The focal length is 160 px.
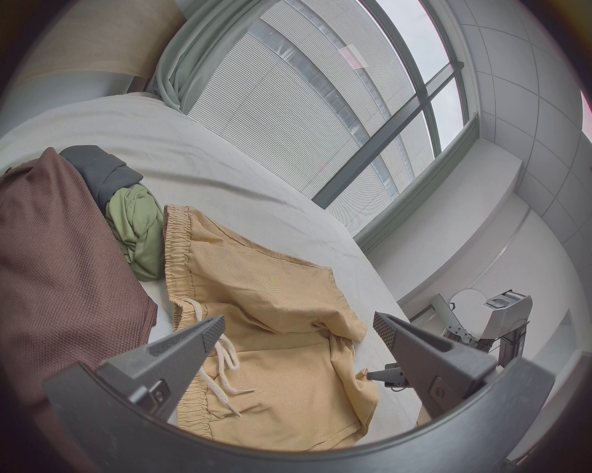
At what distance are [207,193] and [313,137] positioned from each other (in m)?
1.091

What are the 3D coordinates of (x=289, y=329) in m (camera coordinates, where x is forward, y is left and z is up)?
(0.203, 0.008, -0.128)

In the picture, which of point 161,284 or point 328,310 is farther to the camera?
point 328,310

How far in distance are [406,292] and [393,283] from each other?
0.659 feet

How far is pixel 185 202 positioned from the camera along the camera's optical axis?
27.7 centimetres

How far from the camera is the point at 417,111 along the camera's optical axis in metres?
1.026

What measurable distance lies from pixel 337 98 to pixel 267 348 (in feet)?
4.765

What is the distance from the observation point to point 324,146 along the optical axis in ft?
3.961

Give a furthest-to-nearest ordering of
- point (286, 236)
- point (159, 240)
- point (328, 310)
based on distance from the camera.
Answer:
1. point (286, 236)
2. point (328, 310)
3. point (159, 240)

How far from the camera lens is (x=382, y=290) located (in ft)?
3.027

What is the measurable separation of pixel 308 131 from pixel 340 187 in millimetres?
565

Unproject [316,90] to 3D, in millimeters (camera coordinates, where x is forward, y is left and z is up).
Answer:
(870, -149, 1030)

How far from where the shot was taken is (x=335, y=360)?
236 millimetres

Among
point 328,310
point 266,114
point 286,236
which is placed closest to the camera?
point 328,310

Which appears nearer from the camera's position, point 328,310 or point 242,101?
point 328,310

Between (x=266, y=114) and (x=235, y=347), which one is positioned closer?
(x=235, y=347)

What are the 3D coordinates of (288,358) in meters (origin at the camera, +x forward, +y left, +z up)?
(0.195, 0.010, -0.176)

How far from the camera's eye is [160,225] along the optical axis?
174 mm

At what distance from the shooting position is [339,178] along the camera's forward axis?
1.416m

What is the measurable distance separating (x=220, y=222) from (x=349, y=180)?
133.6 centimetres

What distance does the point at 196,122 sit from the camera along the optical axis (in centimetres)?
70.3

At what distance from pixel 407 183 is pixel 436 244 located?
82.6 cm

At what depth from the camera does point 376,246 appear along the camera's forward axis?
207.0 centimetres
